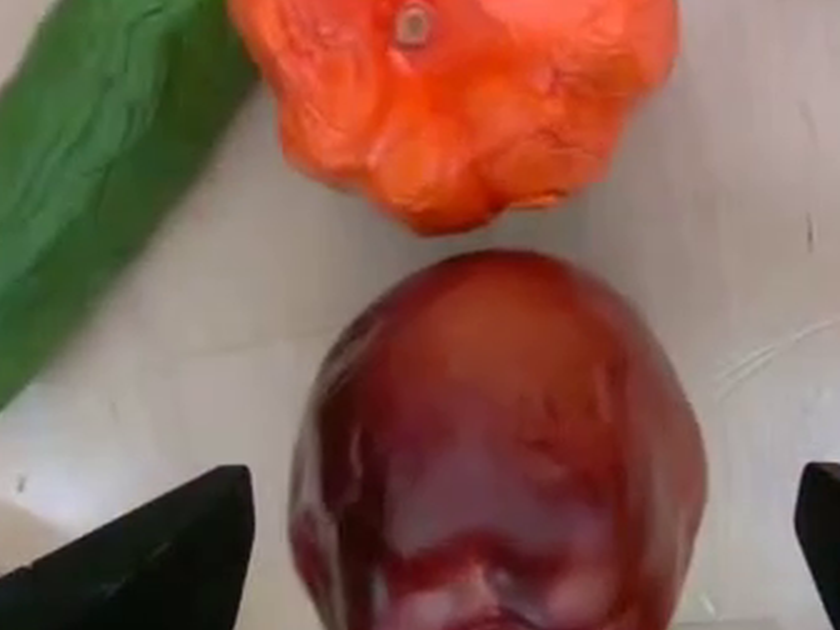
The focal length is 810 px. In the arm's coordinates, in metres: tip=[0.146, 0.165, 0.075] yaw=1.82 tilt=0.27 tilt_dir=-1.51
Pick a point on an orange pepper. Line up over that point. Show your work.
Orange pepper: pixel (456, 41)
Where the gripper would land: (523, 494)
Gap right in the image ≈ -0.017 m
Gap up in the image ≈ 0.059 m
Image right, in the arm's axes = (cos(yaw), sin(yaw)) = (cos(1.82), sin(1.82)) = (-0.247, 0.969)
Image up, in the arm's axes = (-sin(yaw), cos(yaw)) = (-0.969, -0.247)
Move = gap right × image right + gap up × image up = -0.017 × (-0.247, 0.969) + 0.059 × (-0.969, -0.247) = (-0.053, -0.031) m
Target = tip + move = (0.146, 0.165) + (-0.053, -0.031) = (0.093, 0.134) m
Length of the move = √((-0.053)² + (-0.031)²) = 0.061 m
Lined up before moving (within 0.02 m)? 0.061 ≥ 0.02, so no
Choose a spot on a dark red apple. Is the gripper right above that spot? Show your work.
Dark red apple: pixel (496, 491)
Where the gripper would land: (523, 494)
Gap right in the image ≈ -0.004 m
Gap up in the image ≈ 0.000 m
Image right, in the arm's axes = (cos(yaw), sin(yaw)) = (cos(1.82), sin(1.82)) = (-0.247, 0.969)
Image up, in the arm's axes = (-sin(yaw), cos(yaw)) = (-0.969, -0.247)
Move = gap right × image right + gap up × image up = -0.004 × (-0.247, 0.969) + 0.000 × (-0.969, -0.247) = (0.001, -0.004) m
Target = tip + move = (0.146, 0.165) + (0.001, -0.004) = (0.147, 0.161) m
Length of the move = √(0.001² + (-0.004)²) = 0.004 m
Lined up (within 0.02 m)? 0.004 < 0.02, so yes
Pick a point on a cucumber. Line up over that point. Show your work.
Cucumber: pixel (53, 178)
Where the gripper would land: (523, 494)
Gap right in the image ≈ -0.112 m
Gap up in the image ≈ 0.035 m
Image right, in the arm's axes = (cos(yaw), sin(yaw)) = (cos(1.82), sin(1.82)) = (-0.247, 0.969)
Image up, in the arm's axes = (-sin(yaw), cos(yaw)) = (-0.969, -0.247)
Move = gap right × image right + gap up × image up = -0.112 × (-0.247, 0.969) + 0.035 × (-0.969, -0.247) = (-0.006, -0.117) m
Target = tip + move = (0.146, 0.165) + (-0.006, -0.117) = (0.140, 0.048) m
Length of the move = √((-0.006)² + (-0.117)²) = 0.117 m
Lined up before moving (within 0.02 m)? 0.117 ≥ 0.02, so no
